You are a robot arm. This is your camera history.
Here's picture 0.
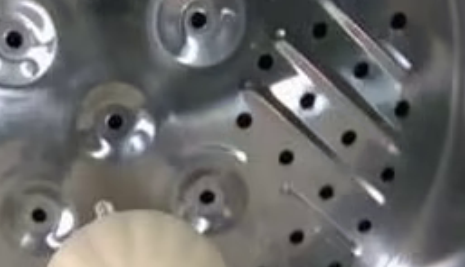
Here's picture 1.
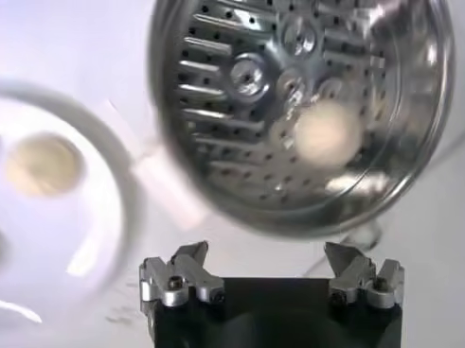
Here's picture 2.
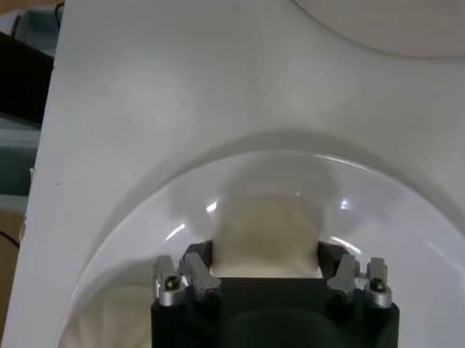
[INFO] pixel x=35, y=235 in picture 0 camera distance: 23.9 centimetres
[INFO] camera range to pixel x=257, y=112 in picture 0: 24.9 centimetres
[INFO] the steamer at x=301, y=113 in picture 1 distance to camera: 35.2 centimetres
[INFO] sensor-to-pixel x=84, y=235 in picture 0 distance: 22.9 centimetres
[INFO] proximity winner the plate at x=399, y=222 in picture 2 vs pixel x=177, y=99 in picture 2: the plate at x=399, y=222 in picture 2
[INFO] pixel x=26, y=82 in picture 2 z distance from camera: 70.6 centimetres
